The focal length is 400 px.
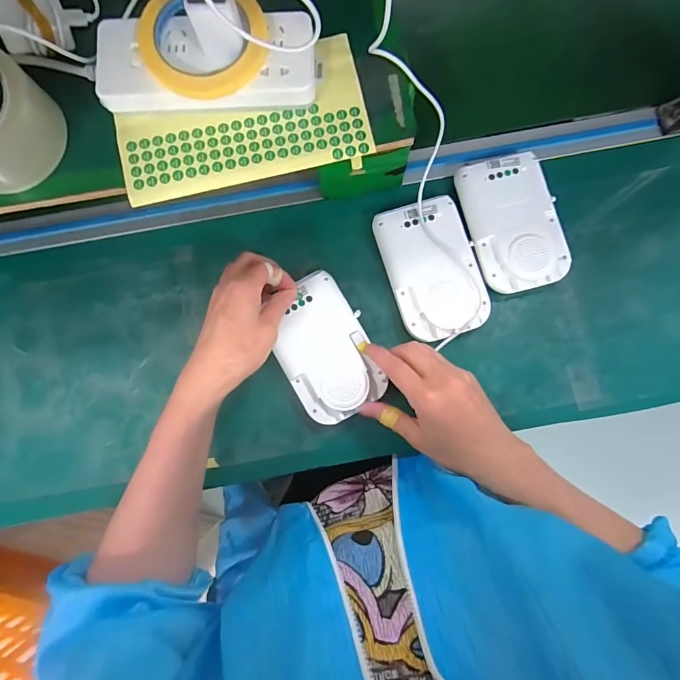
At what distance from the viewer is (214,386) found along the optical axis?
340 millimetres

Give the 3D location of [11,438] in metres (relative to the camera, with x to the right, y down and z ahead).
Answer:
(-0.357, 0.107, 0.440)

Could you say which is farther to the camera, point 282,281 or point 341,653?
point 282,281

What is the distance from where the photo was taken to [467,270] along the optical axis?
0.44 m

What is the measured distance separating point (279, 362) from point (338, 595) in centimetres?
22.4

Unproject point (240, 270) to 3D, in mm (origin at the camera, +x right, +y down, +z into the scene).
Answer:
(-95, -67, 389)

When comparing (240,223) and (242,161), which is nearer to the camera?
(242,161)

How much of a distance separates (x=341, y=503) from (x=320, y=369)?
0.14 metres

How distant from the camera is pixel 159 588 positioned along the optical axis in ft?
1.12

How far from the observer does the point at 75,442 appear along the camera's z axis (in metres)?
0.44

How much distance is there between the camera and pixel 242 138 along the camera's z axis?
0.37 meters

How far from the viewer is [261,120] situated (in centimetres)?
36.8

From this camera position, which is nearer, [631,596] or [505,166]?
[631,596]

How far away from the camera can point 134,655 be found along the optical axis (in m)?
0.27

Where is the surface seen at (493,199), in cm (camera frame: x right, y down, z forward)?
(16.7, -15.2, 44.0)

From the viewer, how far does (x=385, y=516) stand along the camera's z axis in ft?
1.26

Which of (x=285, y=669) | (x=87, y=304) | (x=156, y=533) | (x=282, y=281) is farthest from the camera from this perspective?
(x=87, y=304)

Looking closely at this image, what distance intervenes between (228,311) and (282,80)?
7.87 inches

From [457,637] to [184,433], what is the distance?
0.803ft

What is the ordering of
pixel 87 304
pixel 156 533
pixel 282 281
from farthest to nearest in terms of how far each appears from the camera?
pixel 87 304 → pixel 282 281 → pixel 156 533

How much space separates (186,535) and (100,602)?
0.08 metres

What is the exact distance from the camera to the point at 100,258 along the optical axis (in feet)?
1.53

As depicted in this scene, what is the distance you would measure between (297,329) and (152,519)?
21.7 cm
